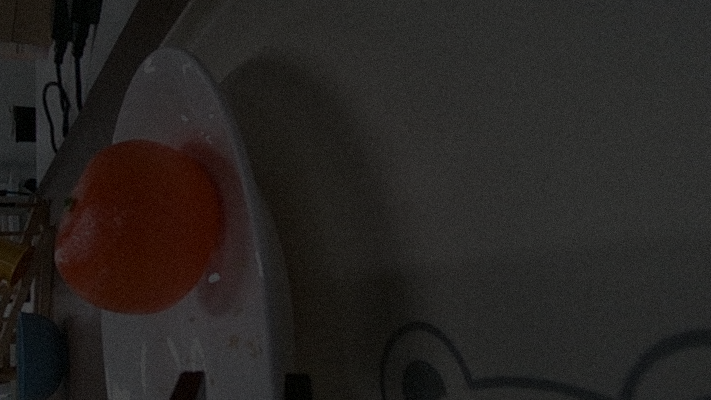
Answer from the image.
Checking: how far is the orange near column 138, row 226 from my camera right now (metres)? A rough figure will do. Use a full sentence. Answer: The orange near column 138, row 226 appears at a camera distance of 0.21m.
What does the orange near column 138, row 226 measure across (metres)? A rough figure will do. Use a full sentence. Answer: A gripper closing on the orange near column 138, row 226 needs an opening of about 0.06m.
